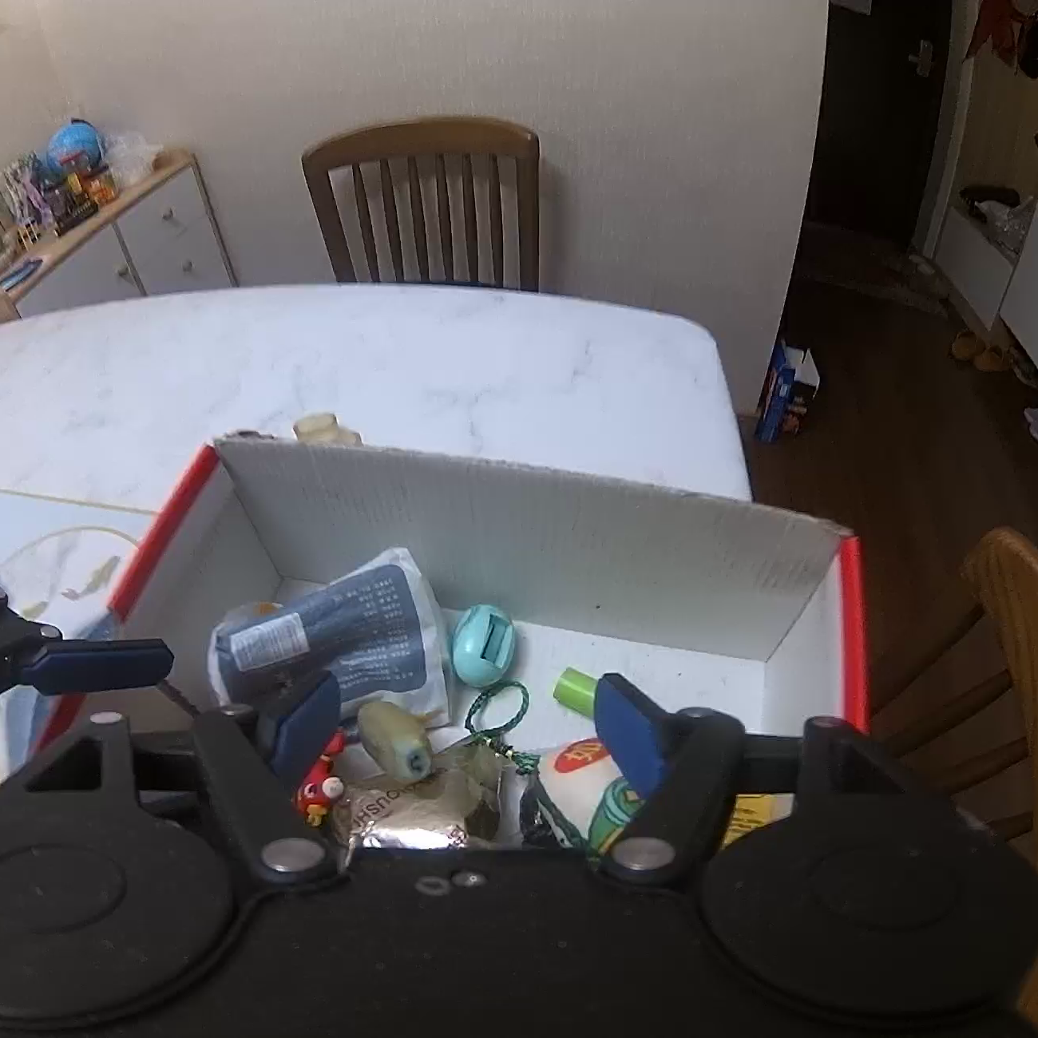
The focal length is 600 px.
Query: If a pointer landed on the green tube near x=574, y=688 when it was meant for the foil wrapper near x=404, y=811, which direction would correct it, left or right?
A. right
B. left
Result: B. left
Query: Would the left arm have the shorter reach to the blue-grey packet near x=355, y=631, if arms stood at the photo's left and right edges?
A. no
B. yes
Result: B. yes
